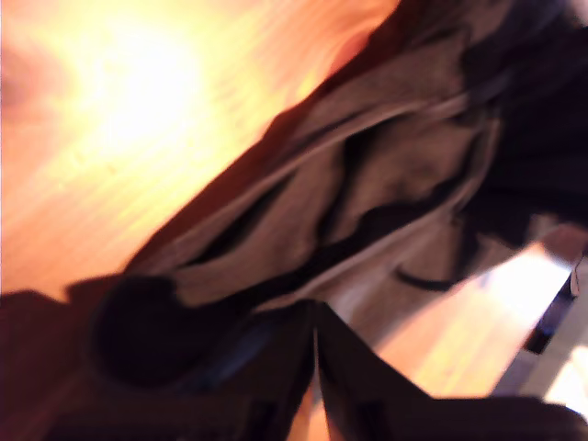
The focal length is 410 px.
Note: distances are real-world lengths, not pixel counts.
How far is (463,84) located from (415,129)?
30mm

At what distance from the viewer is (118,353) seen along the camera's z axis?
114 mm

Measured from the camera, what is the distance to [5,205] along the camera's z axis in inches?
4.02

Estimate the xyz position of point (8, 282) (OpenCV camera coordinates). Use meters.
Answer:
(-0.075, 0.014, 0.106)

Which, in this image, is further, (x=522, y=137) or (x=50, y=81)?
(x=522, y=137)

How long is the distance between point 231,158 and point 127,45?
42mm

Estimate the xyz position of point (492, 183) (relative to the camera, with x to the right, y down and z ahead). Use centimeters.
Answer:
(8.2, -2.0, 18.1)

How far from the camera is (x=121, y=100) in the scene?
111mm

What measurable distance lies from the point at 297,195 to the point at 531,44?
117 mm

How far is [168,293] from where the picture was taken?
0.119m

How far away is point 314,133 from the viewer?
0.429 ft

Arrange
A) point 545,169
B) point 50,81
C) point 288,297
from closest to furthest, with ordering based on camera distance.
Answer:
point 50,81, point 288,297, point 545,169

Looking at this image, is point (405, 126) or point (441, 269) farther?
point (441, 269)

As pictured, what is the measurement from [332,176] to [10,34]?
0.093 meters

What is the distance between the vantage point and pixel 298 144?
0.431 ft

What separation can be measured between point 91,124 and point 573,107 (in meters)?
0.176

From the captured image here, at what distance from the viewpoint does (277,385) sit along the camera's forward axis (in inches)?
3.27

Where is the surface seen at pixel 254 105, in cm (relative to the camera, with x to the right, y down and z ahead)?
(-1.6, -4.0, 13.5)

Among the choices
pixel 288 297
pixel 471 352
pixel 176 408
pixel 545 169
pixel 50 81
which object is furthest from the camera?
pixel 471 352

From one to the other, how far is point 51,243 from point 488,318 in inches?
9.69

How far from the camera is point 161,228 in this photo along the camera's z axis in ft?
0.411

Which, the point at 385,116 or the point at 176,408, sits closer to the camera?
the point at 176,408

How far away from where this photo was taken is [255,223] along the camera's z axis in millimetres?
128
